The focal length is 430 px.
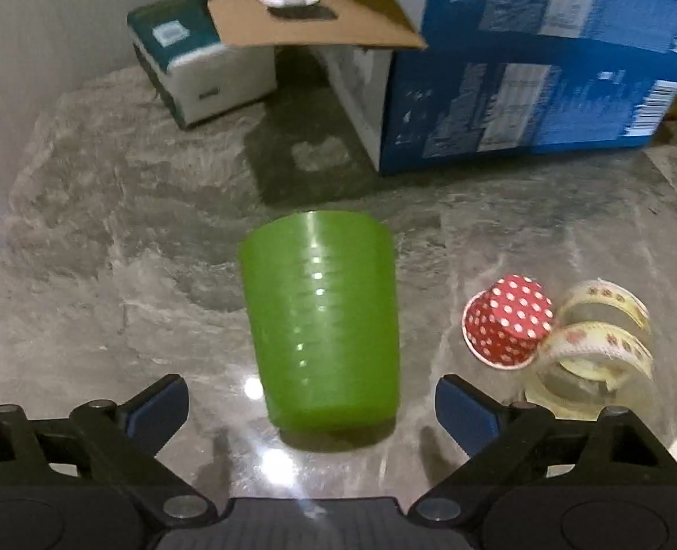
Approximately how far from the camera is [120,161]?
11.52 inches

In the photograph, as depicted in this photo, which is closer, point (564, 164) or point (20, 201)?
point (20, 201)

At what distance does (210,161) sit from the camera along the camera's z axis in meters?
0.293

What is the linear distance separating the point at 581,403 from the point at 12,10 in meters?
0.555

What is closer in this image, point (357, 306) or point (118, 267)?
point (357, 306)

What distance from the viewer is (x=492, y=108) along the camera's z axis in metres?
0.257

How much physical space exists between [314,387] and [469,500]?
101 millimetres

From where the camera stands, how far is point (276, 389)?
16.4 cm

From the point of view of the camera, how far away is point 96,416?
0.085 metres

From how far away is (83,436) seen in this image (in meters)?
0.074

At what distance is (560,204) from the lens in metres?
0.291

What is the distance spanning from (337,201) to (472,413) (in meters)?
0.188

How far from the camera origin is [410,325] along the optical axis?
0.234m

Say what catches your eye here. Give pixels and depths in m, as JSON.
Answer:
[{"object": "small teal box", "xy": [196, 58], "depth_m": 0.268}, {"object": "ribbon-wrapped jar", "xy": [593, 352], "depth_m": 0.160}, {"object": "green plastic cup", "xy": [320, 323], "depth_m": 0.164}]

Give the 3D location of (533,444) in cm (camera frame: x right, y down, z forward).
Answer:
(4.1, 3.5, 7.9)

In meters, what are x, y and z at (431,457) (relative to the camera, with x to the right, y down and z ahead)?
(0.047, 0.090, 0.195)

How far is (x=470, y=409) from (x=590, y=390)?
13.0 centimetres

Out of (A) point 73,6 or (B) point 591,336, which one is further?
(A) point 73,6
